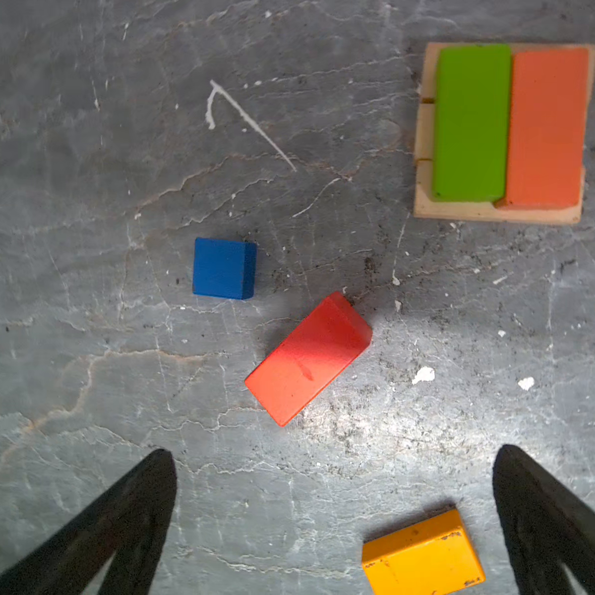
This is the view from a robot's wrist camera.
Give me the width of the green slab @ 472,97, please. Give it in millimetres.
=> Approx. 31 mm
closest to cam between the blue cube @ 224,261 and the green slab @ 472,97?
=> The green slab
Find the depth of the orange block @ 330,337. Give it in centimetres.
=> Approx. 16.0 cm
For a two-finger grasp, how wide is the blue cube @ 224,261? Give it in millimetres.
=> Approx. 33 mm
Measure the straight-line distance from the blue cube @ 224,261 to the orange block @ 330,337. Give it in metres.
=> Approx. 0.071 m
